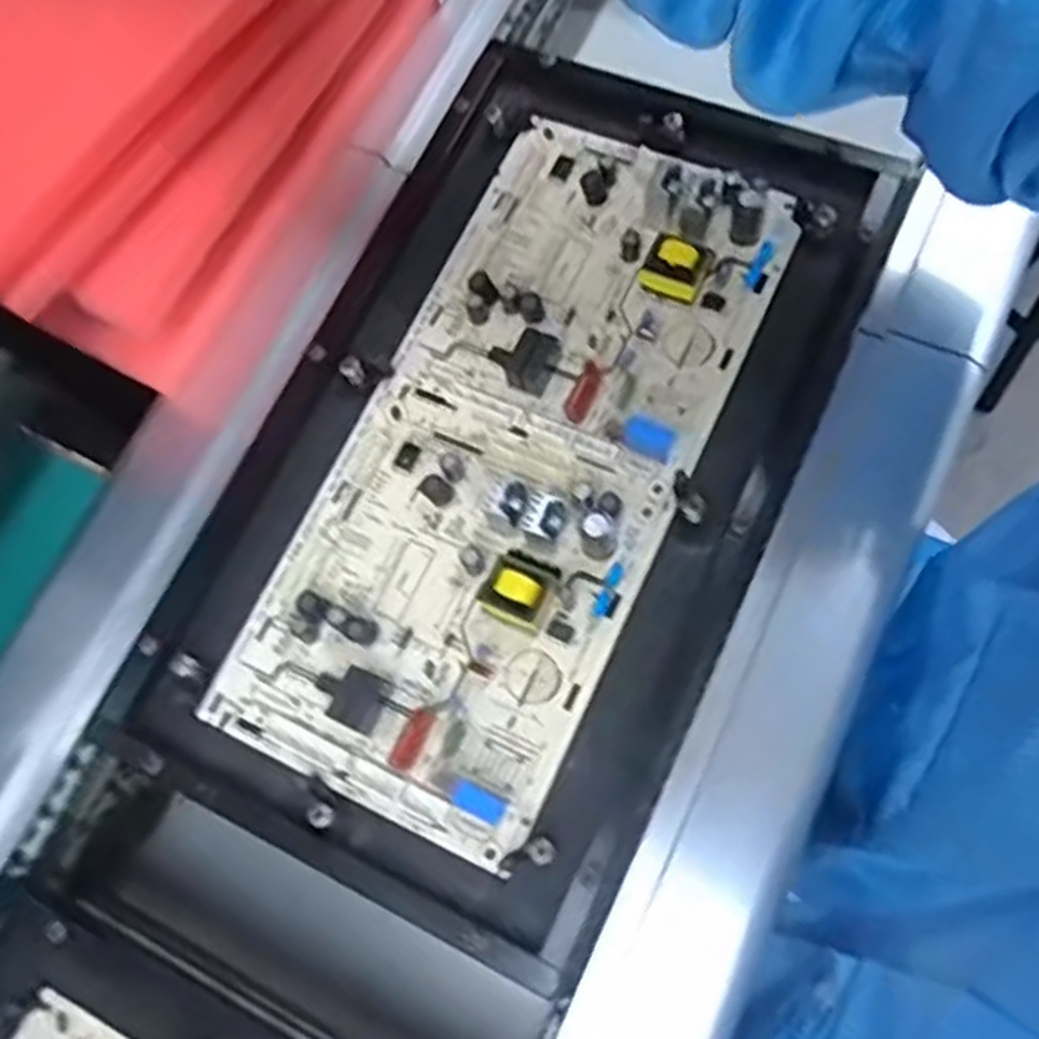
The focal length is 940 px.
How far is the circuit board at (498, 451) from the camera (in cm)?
36.0
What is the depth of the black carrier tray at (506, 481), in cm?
36.1
